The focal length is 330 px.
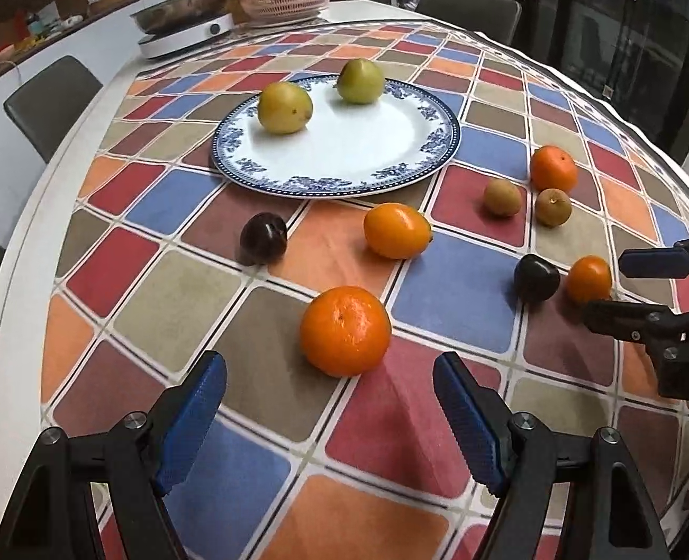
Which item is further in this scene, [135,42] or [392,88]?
[135,42]

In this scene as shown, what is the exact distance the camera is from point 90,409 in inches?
5.28

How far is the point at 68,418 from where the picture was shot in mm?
129

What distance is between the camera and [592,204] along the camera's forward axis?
0.212 meters

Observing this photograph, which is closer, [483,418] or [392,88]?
[483,418]

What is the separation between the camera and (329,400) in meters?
0.143

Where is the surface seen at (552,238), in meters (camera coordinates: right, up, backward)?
(0.145, 0.028, -0.192)

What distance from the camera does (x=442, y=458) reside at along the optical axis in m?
0.125

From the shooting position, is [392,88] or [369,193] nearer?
[369,193]

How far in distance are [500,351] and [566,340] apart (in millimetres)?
46

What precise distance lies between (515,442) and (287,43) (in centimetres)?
64.7

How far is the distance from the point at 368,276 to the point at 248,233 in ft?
0.231

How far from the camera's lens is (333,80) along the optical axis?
317 mm

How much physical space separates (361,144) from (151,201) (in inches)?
7.17

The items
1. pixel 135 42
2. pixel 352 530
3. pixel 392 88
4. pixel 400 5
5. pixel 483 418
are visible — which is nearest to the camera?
pixel 483 418

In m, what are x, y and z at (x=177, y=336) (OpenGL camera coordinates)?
(-0.092, -0.032, -0.163)

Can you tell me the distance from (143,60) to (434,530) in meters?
1.012

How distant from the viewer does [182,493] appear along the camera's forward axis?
0.115 m

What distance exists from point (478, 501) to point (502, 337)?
8.5 cm

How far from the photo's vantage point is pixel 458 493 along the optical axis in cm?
11.5

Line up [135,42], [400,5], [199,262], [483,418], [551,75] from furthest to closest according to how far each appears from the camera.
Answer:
[400,5], [135,42], [551,75], [199,262], [483,418]

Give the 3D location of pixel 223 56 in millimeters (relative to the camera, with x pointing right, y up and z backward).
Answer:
(-220, 412, -468)

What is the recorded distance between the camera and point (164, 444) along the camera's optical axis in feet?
0.215
